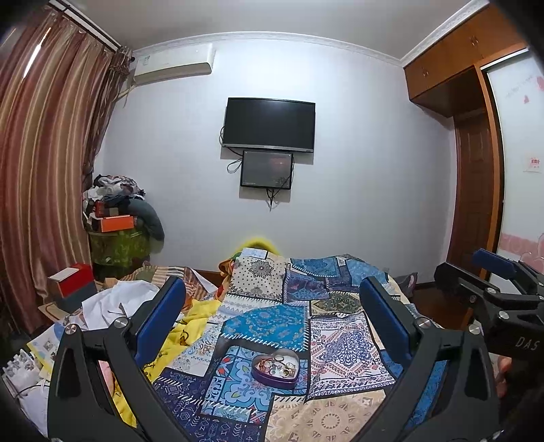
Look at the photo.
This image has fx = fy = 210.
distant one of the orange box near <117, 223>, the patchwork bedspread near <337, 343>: the orange box
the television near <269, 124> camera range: 5 ft
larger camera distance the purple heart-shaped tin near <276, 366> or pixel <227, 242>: pixel <227, 242>
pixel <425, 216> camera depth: 6 ft
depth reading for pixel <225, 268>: 3 ft
